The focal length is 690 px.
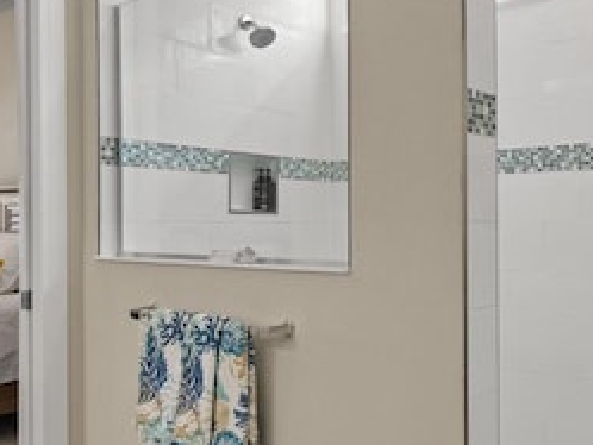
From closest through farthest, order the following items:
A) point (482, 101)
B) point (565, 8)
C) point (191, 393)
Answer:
point (482, 101) → point (191, 393) → point (565, 8)

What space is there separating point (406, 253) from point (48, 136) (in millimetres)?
1383

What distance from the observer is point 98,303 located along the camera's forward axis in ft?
7.94

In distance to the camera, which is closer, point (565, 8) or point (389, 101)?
point (389, 101)

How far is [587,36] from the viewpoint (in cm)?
218

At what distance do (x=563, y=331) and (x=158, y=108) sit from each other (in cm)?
157

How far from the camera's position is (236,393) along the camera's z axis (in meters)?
1.80

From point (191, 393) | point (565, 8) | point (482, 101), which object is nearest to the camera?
point (482, 101)

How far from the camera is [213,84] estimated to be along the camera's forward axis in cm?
231

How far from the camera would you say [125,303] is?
91.3 inches

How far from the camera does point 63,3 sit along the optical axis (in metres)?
2.42

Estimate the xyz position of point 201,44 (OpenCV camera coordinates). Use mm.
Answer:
(-282, -574, 2324)

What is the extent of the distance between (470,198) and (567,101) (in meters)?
1.11

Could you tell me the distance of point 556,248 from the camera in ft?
7.49

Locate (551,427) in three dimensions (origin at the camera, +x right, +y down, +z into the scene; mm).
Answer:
(901, 726, 2294)

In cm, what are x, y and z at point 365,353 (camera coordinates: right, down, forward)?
(17, 30, 157)

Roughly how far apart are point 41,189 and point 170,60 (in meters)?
0.57

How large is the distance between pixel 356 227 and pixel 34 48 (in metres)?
1.35

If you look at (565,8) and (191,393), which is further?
(565,8)

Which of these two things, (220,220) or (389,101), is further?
(220,220)

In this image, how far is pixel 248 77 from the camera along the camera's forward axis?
2.22m

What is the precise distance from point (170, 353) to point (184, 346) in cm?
7

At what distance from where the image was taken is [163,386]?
6.59 feet
